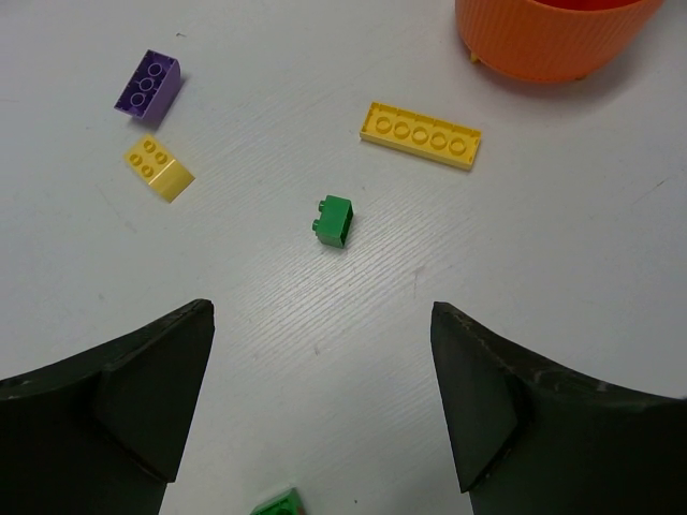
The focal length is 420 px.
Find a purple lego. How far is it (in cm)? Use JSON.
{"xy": [148, 84], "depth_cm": 37.9}
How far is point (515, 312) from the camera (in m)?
0.320
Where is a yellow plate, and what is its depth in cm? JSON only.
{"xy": [421, 135], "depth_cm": 35.1}
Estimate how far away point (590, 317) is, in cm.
31.3
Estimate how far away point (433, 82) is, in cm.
36.8
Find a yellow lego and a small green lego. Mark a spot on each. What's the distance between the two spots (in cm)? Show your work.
Yellow lego: at (161, 168), depth: about 35.5 cm
Small green lego: at (336, 221), depth: about 31.7 cm
Difference across the image: about 15.6 cm
Depth difference = 35.5 - 31.7 = 3.8 cm
Straight-line distance = sqrt(difference across the image^2 + depth difference^2) = sqrt(15.6^2 + 3.8^2) = 16.1 cm
